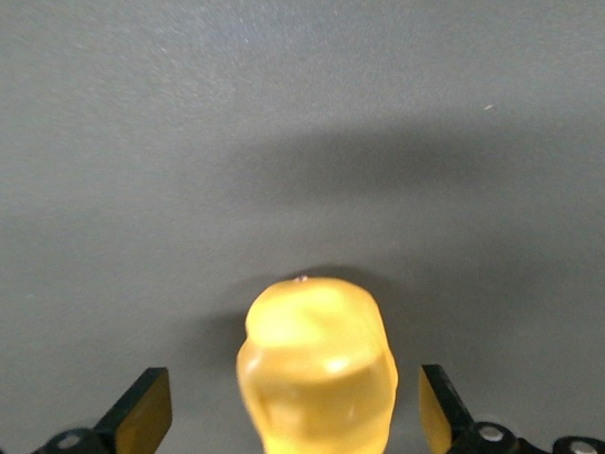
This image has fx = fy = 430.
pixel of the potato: (316,387)
